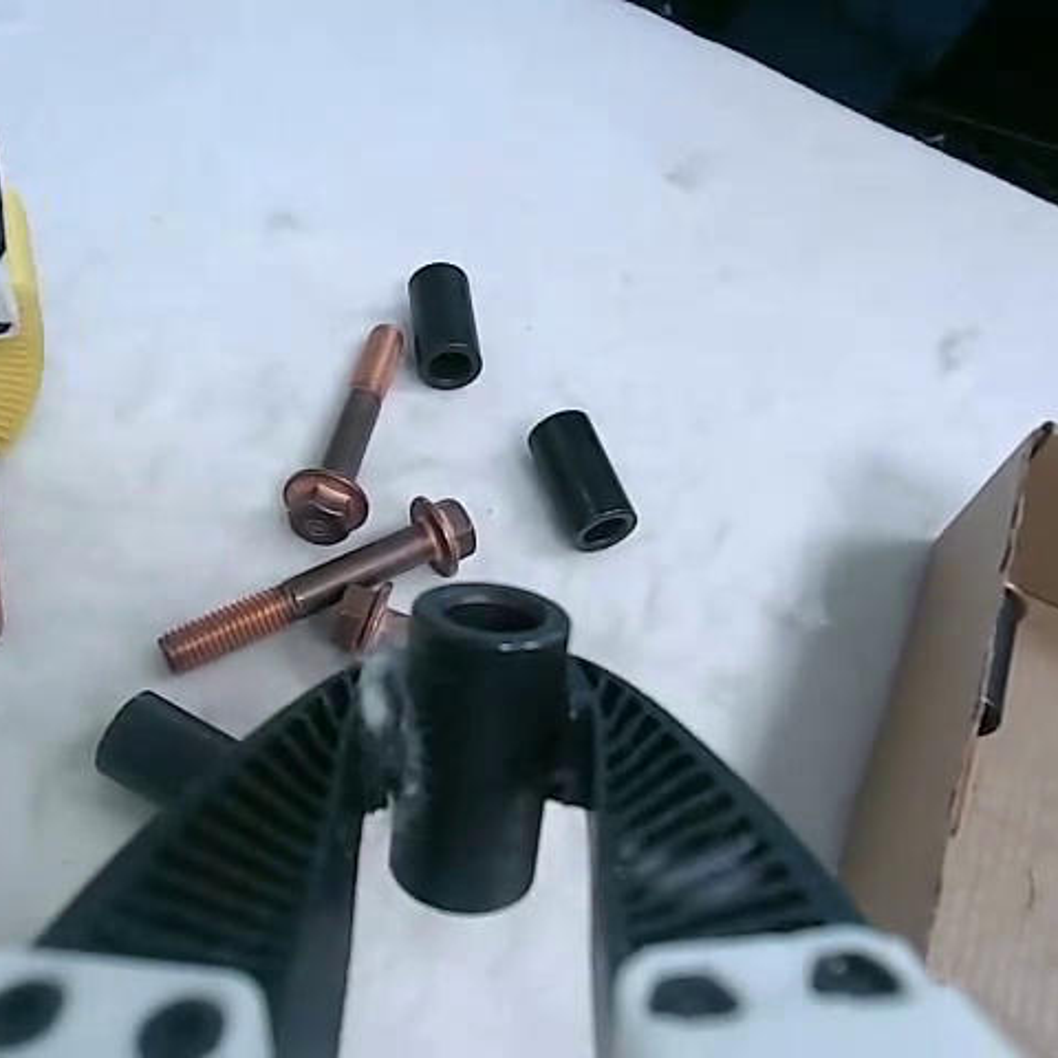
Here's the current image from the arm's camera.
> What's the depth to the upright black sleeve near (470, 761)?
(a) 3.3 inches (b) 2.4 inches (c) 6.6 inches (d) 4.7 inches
(d)
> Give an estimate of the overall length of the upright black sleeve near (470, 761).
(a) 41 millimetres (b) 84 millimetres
(a)
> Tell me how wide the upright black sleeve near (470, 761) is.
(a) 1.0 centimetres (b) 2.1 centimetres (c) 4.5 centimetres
(b)
